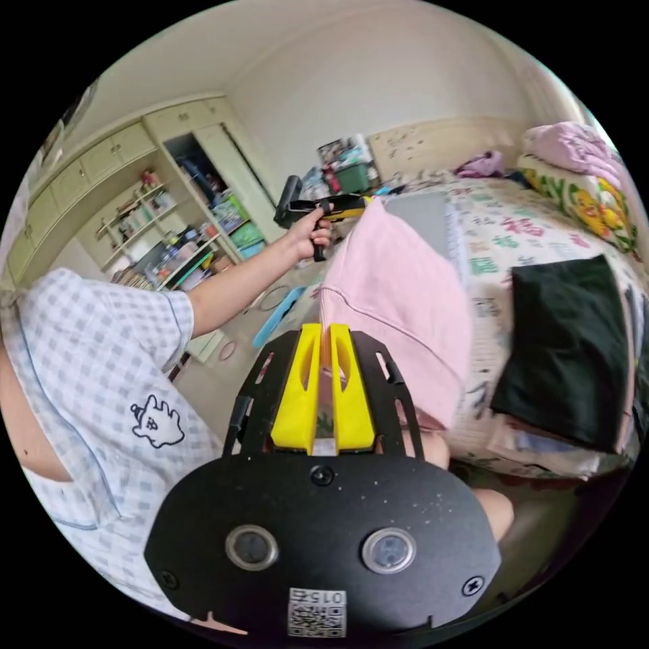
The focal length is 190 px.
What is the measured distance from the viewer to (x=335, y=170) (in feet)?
5.595

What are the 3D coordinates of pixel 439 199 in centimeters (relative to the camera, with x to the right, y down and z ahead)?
(80.9, -87.8, 98.0)

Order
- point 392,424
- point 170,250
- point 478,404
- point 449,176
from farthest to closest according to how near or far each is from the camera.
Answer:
point 170,250
point 449,176
point 478,404
point 392,424

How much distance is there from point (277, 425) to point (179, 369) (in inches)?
110.53

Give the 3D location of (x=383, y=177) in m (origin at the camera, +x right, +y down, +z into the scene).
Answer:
(0.693, -1.704, 1.692)

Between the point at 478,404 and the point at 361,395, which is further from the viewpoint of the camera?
the point at 478,404

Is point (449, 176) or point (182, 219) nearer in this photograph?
point (449, 176)

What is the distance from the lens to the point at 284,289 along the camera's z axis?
2.195m

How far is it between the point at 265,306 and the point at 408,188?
6.414ft

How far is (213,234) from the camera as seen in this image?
1847 millimetres

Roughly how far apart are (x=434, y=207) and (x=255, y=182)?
2.339m

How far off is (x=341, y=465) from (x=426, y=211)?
4.263 ft

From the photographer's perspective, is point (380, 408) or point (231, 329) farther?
point (231, 329)

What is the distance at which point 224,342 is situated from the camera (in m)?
2.034

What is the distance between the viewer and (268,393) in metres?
0.073

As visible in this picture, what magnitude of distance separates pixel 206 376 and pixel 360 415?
2175 millimetres

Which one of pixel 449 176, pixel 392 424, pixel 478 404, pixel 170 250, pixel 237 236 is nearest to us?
pixel 392 424

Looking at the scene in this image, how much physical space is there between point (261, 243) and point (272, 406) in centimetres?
277.9

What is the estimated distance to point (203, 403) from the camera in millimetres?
1501

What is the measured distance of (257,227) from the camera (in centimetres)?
226.7

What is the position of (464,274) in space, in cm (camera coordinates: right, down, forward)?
(45.3, -16.6, 48.9)

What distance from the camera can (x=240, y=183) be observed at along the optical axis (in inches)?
75.03

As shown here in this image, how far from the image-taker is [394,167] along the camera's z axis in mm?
1558
